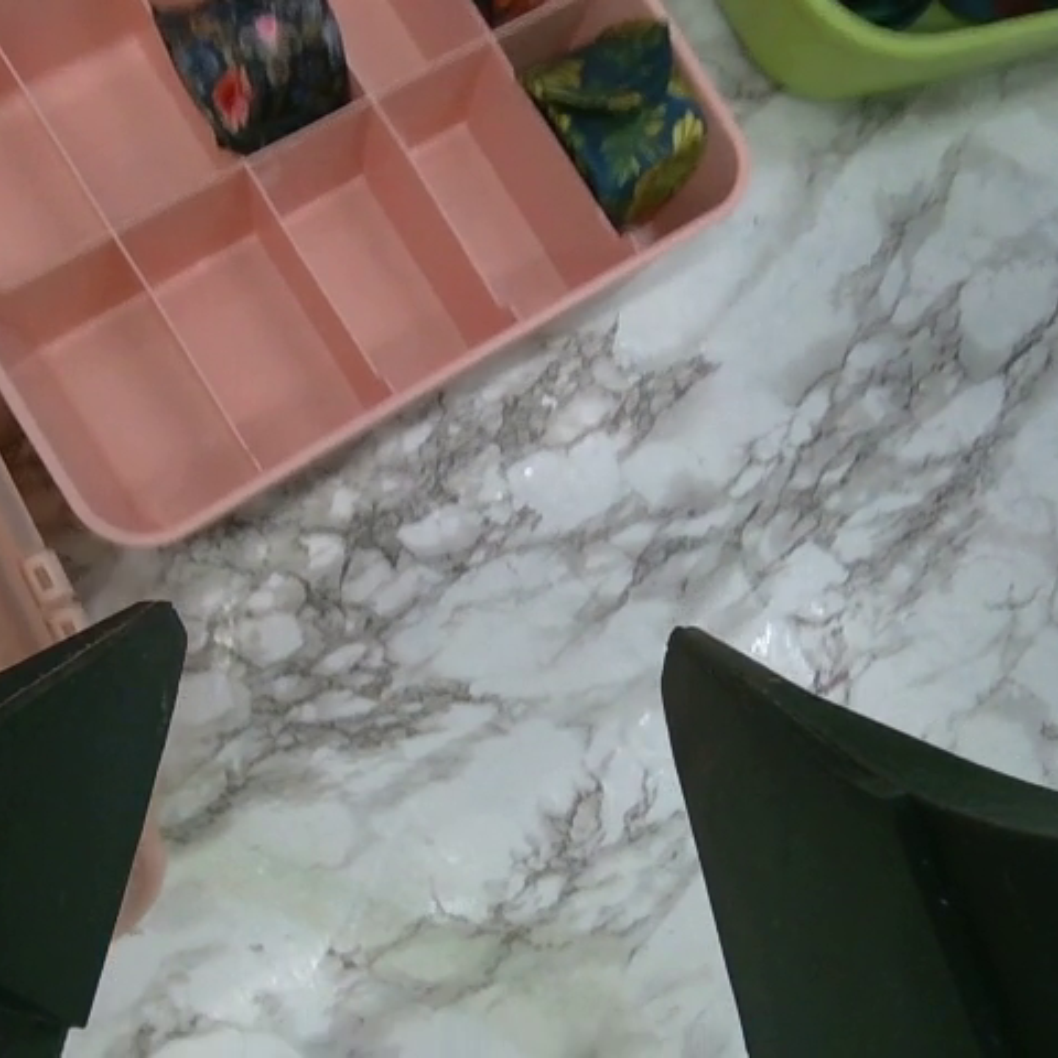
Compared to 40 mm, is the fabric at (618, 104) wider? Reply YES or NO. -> YES
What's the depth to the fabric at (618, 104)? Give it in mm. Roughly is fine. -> 348 mm
